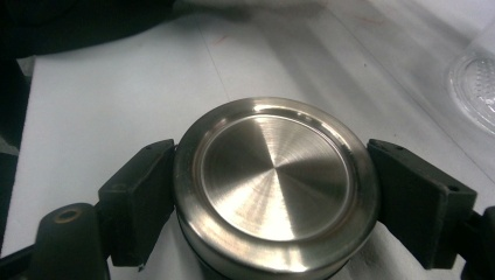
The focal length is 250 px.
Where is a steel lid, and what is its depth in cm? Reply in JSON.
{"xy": [276, 186], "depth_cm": 7.7}
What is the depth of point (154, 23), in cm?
17.7
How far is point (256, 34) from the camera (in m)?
0.17
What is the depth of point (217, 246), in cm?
6.6
